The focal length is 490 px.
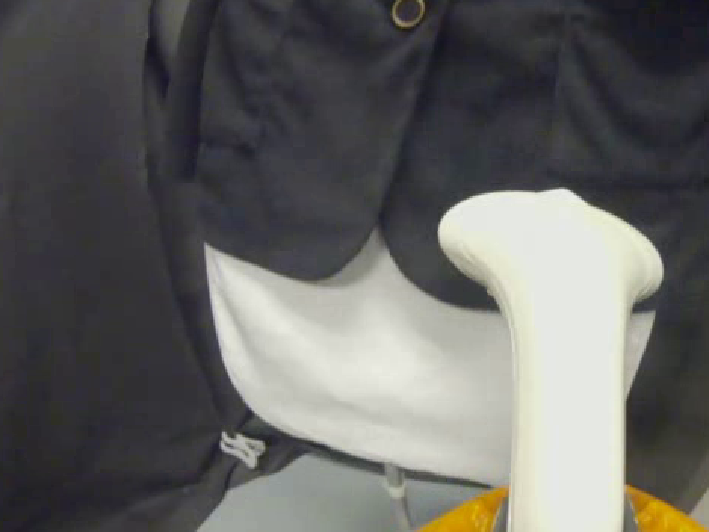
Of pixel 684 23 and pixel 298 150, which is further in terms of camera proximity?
pixel 298 150

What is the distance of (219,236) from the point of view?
0.370 metres

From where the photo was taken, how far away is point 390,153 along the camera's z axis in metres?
0.280

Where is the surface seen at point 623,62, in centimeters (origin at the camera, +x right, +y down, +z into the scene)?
(13.0, -13.1, 21.8)

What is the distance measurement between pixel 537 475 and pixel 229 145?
31.6 cm

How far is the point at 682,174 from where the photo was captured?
22.8 cm

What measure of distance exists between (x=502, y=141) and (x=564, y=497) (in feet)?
0.734

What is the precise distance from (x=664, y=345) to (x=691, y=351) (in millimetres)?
20

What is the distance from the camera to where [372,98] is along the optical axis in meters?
0.281

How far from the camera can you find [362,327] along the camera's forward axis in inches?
13.58

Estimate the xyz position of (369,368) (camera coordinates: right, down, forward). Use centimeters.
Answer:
(0.9, 8.2, 35.2)

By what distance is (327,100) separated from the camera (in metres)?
0.296

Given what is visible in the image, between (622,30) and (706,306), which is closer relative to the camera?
(622,30)

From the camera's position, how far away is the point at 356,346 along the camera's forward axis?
0.351 metres

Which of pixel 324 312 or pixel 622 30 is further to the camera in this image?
pixel 324 312

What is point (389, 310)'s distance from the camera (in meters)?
0.334

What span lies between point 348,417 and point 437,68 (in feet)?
0.952

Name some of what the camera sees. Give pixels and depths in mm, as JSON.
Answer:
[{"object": "white garment steamer", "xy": [560, 396], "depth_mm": 111}, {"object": "black jacket", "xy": [499, 34], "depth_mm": 241}]
